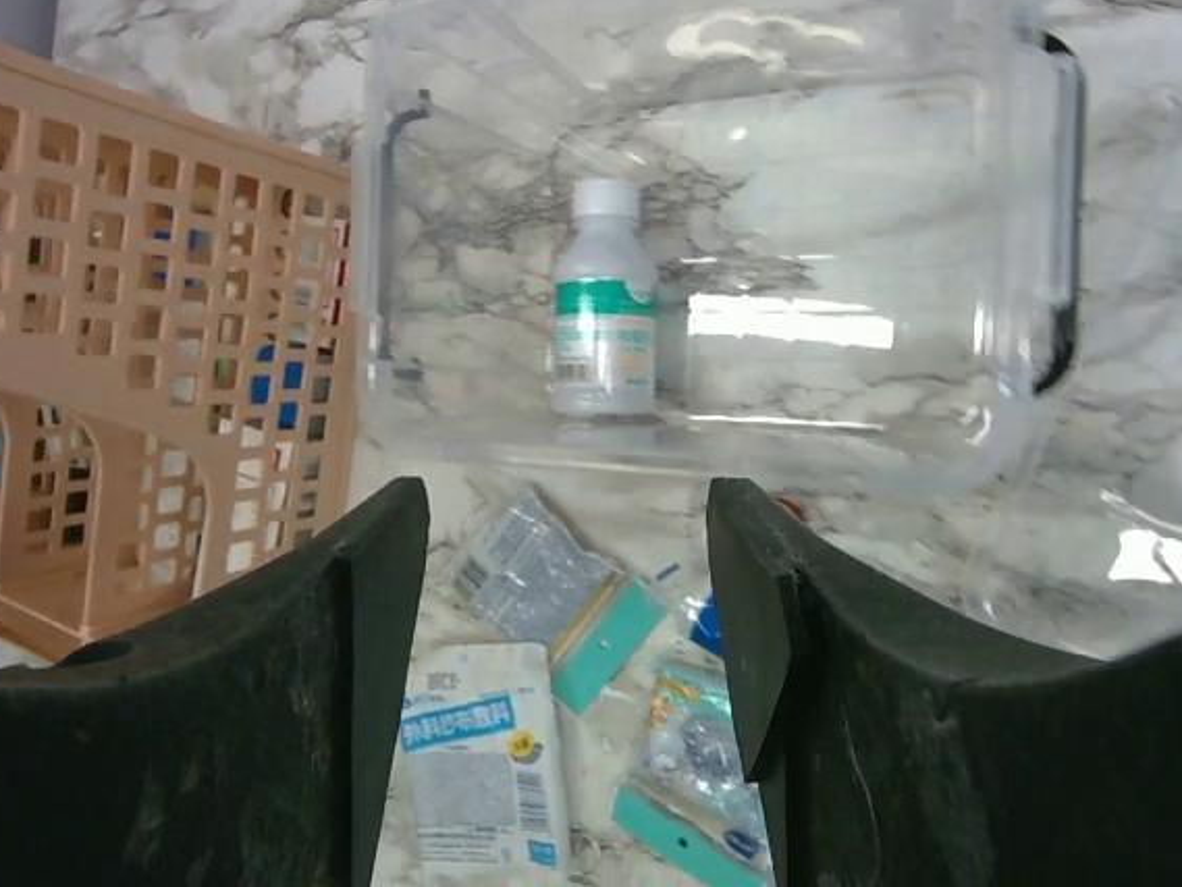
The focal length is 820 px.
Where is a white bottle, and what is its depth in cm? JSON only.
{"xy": [607, 273], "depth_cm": 34.0}
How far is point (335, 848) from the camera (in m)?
0.095
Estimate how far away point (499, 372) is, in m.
0.411
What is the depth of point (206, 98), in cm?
50.0
